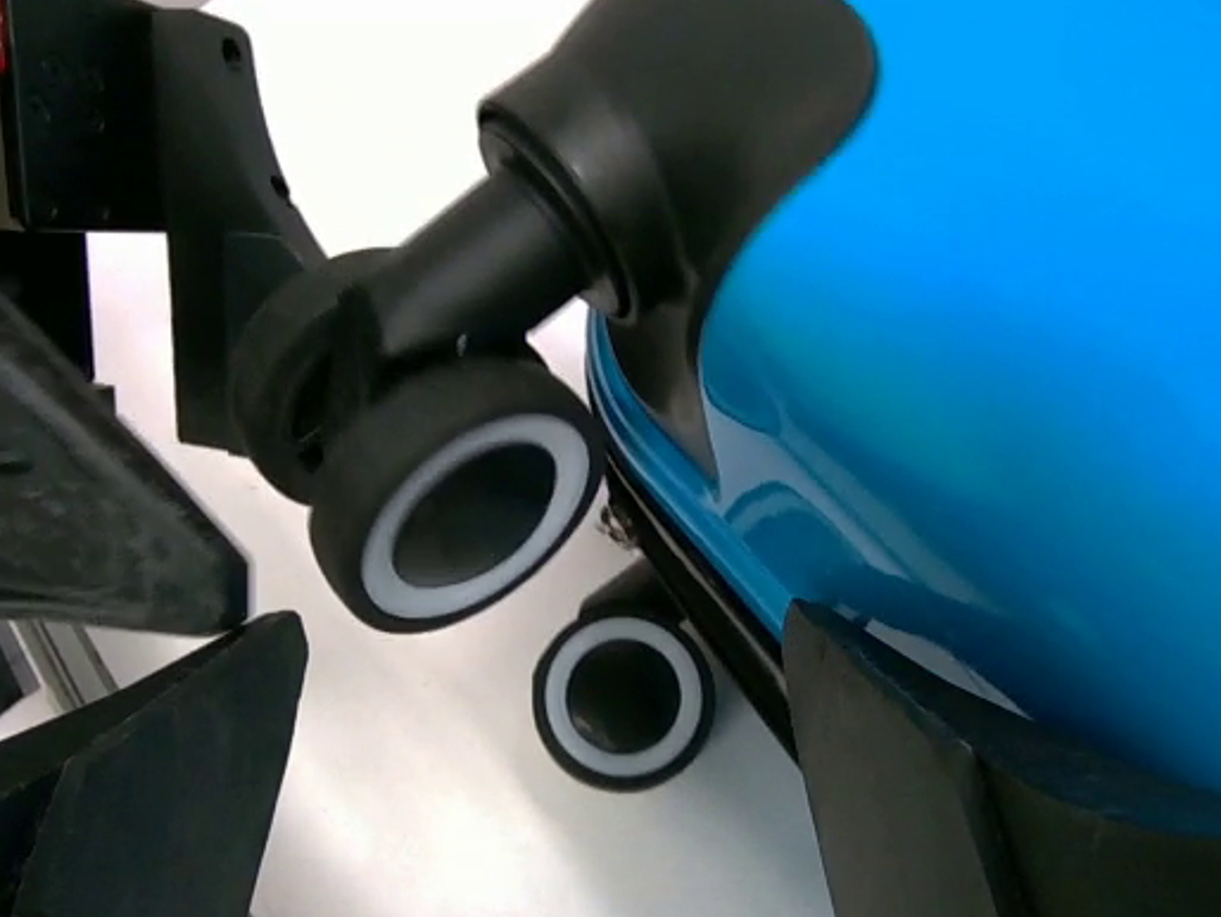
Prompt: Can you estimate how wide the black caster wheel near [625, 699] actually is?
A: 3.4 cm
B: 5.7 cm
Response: B: 5.7 cm

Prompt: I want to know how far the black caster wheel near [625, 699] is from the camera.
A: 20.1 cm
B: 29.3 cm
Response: B: 29.3 cm

